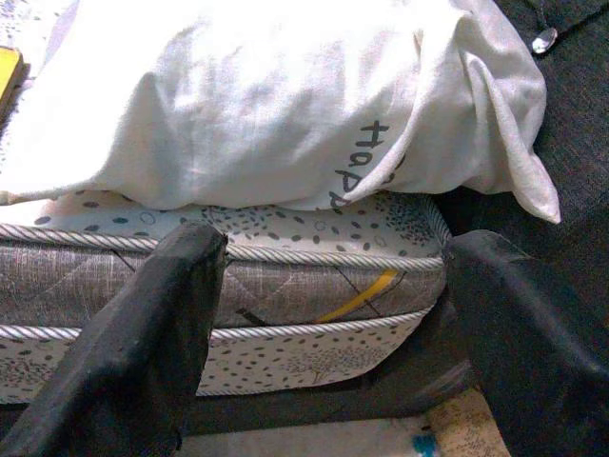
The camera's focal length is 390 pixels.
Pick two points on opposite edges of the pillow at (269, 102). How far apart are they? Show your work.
True span ≈ 39.3 cm
Edge pixels: (20, 94), (544, 112)
Span in pixels = √((544 − 20)² + (112 − 94)²) = 524 px
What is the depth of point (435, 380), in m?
0.518
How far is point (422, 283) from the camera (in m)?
0.331
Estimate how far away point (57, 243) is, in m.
0.232
